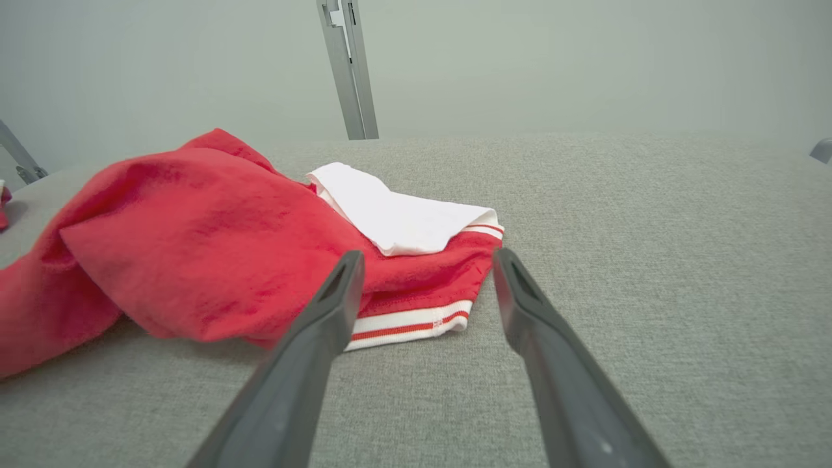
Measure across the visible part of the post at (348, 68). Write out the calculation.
Physical size: about 7.4 cm
Endpoints: (332, 72), (367, 65)
Size in pixels = sqrt((367 - 332)^2 + (72 - 65)^2) = 36 px
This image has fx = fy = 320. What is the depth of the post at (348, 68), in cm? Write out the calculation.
Distance = focal length * physical size / size in pixels = 320 * 7.4 / 36 = 65.8 cm
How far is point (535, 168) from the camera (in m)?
0.304
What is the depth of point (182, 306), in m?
0.144
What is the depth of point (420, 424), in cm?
14.4
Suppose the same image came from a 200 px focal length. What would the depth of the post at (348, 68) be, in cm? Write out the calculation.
Distance = focal length * physical size / size in pixels = 200 * 7.4 / 36 = 41.1 cm
